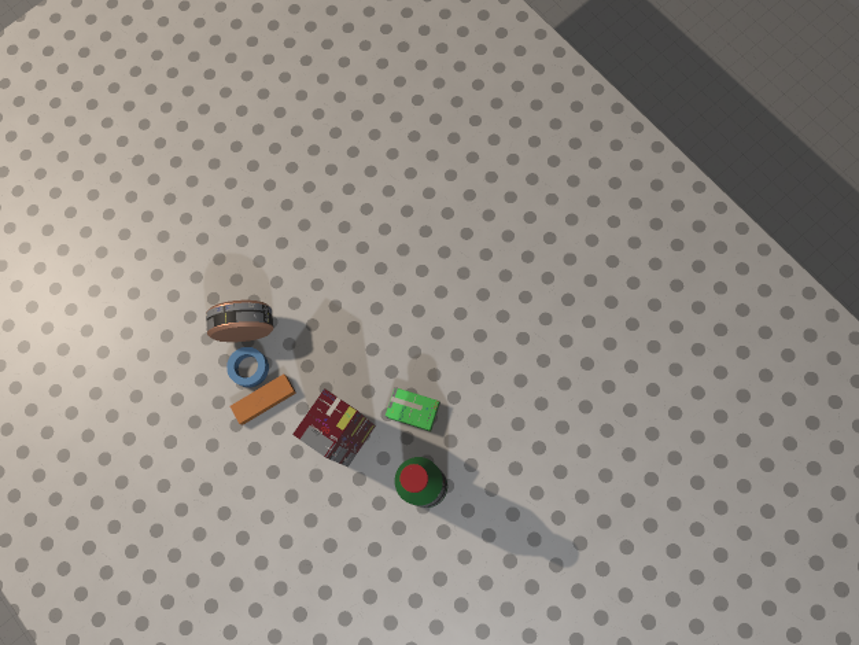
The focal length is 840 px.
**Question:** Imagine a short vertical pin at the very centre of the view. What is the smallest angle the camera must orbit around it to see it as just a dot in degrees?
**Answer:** 15

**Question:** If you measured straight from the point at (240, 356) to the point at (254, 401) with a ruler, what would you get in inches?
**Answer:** 2.5

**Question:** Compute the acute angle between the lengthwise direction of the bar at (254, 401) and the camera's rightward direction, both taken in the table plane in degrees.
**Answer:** 31

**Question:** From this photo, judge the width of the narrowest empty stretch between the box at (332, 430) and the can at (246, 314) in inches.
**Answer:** 5.3

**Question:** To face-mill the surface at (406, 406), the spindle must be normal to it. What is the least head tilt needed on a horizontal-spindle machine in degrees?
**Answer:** 90

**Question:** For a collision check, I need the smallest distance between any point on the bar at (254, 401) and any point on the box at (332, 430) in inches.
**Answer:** 2.6

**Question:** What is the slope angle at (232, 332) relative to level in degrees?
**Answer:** 88

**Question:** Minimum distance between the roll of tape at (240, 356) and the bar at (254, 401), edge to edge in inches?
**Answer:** 0.4

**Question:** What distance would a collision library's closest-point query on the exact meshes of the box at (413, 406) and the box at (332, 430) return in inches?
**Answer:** 0.7

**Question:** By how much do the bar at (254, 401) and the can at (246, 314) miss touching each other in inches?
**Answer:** 2.2

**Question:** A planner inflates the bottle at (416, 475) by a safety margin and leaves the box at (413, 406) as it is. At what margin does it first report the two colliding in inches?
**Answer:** 1.6

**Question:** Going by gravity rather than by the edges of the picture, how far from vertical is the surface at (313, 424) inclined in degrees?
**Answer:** 90

